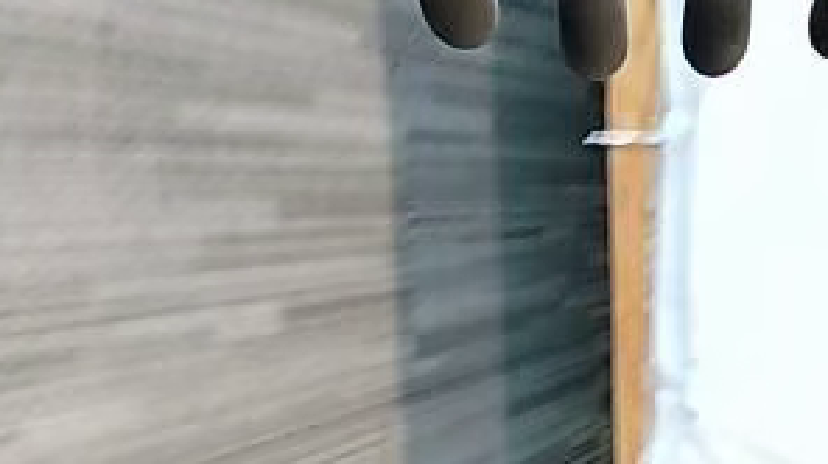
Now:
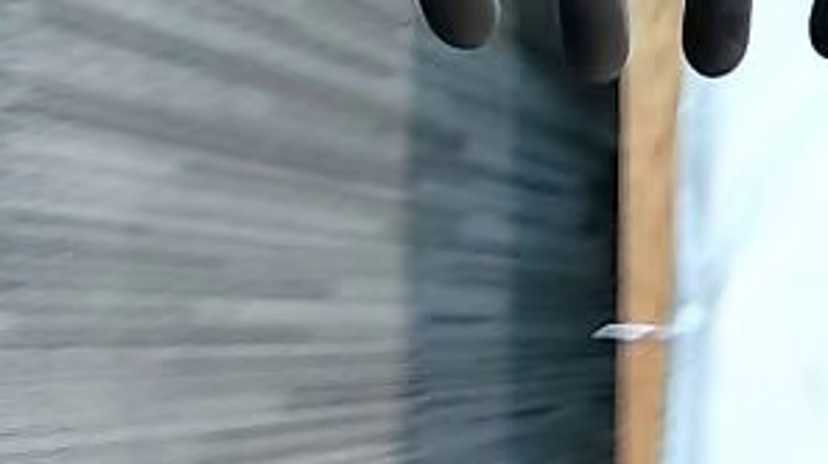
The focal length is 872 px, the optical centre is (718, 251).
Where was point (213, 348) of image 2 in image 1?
[202, 151]
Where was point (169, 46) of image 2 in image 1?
out of view
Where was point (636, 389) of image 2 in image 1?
[625, 198]
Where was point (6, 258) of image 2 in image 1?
out of view
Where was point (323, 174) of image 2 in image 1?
out of view
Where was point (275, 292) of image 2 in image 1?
[258, 97]
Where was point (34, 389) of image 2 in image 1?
[29, 185]
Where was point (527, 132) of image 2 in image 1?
out of view
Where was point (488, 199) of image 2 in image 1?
hidden
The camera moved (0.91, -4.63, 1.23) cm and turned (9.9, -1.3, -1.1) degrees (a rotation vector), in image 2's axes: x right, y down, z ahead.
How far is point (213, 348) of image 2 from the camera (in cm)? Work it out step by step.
Same point in image 1: (202, 151)
Lens distortion: small
Without the rotation = (202, 151) rotated by (-9.9, 1.3, 1.1) degrees = (232, 293)
Shift in y = 293 - 348 = -55 px
Pixels from centre = 293 - 251 = 42 px
Depth = (focal length * move down - pixels from centre * move ahead) / shift = (872 * (-4.63) - 42 * 1.23) / (-55) = (-4037.36 - 51.66) / (-55) = -4089.02 / (-55) = 74.3 cm
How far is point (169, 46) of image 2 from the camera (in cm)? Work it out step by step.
Same point in image 1: out of view, so can't triangulate
Depth ≈ 72.3 cm
